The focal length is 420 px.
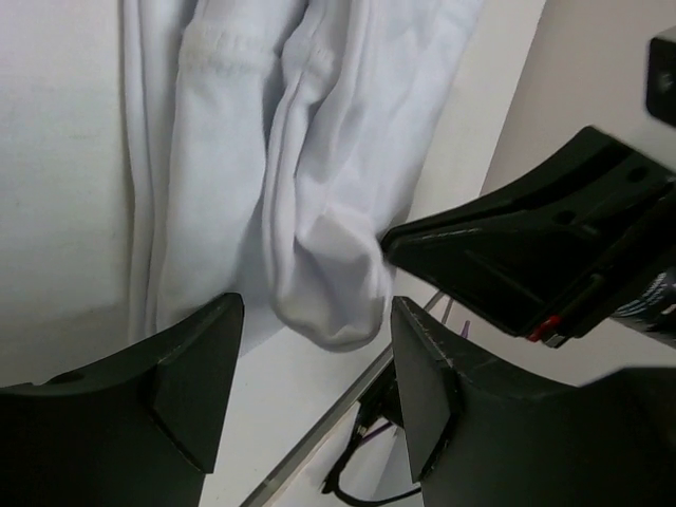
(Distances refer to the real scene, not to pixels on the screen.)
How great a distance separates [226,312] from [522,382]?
3.42 inches

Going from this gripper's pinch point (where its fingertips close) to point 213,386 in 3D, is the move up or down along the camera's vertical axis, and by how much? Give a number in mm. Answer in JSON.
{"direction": "down", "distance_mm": 19}

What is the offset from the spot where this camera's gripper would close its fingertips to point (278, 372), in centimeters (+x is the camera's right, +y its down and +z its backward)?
(-2.6, 5.2, -9.9)

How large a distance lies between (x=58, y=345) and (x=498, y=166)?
643mm

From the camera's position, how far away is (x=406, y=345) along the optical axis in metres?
0.118

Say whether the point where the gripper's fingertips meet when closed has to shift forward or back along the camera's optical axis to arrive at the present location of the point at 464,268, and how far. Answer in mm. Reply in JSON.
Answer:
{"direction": "forward", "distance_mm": 53}

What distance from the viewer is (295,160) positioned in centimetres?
13.2

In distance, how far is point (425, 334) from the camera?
0.337ft

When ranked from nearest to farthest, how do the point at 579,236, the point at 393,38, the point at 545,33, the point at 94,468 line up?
1. the point at 94,468
2. the point at 393,38
3. the point at 579,236
4. the point at 545,33

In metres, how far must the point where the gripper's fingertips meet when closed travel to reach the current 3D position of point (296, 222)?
0.030

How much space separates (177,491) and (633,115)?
26.05 inches

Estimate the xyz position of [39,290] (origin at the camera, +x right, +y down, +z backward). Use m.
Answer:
(-0.073, 0.008, -0.104)

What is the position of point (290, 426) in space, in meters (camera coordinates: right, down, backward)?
(-0.029, 0.125, -0.306)

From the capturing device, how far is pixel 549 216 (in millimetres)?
185

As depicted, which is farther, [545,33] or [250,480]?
[545,33]

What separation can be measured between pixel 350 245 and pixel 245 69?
0.219 ft

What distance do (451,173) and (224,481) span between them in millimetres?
349

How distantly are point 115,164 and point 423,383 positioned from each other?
9.6cm

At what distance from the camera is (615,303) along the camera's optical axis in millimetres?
192

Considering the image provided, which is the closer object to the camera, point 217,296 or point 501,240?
point 217,296

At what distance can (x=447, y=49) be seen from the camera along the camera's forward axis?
178 millimetres

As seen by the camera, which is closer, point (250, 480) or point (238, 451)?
point (238, 451)

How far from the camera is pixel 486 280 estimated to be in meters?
0.203

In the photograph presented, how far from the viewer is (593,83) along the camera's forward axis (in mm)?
548

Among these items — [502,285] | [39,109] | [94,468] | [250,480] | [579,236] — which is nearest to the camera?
[94,468]

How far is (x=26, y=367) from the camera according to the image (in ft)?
0.356

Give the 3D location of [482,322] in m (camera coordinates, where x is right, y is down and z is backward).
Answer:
(0.274, 0.117, -0.745)
